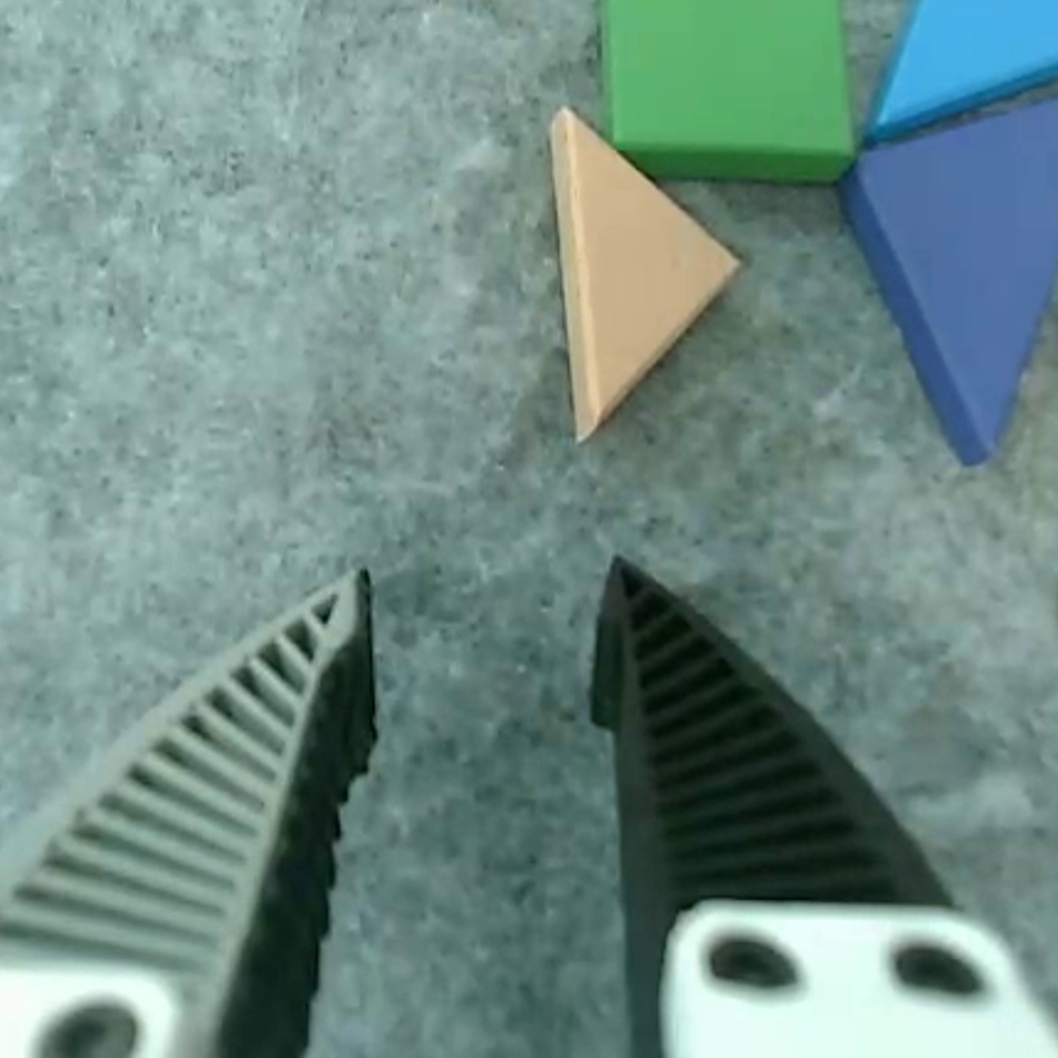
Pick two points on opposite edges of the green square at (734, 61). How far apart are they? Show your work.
Actual span ≈ 3.5 cm
Opposite edges: (603, 57), (845, 65)
Span in the image = √((845 - 603)² + (65 - 57)²) = 242 px
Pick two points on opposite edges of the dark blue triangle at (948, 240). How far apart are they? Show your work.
Actual span ≈ 3.1 cm
Opposite edges: (845, 205), (1054, 277)
Span in the image = √((1054 - 845)² + (277 - 205)²) = 221 px
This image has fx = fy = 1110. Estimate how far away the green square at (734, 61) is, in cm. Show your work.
Distance = focal length · actual span / span in the image = 1110 · 3.5 / 242 = 16.1 cm
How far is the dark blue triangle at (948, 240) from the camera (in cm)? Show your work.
Distance = focal length · actual span / span in the image = 1110 · 3.1 / 221 = 15.6 cm
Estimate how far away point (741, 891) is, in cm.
8.5
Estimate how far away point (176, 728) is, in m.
0.10
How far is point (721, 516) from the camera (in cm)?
15.6
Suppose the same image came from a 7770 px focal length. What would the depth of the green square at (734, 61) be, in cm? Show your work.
Distance = focal length · actual span / span in the image = 7770 · 3.5 / 242 = 112.4 cm
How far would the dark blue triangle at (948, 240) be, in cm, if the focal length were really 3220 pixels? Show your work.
Distance = focal length · actual span / span in the image = 3220 · 3.1 / 221 = 45.2 cm
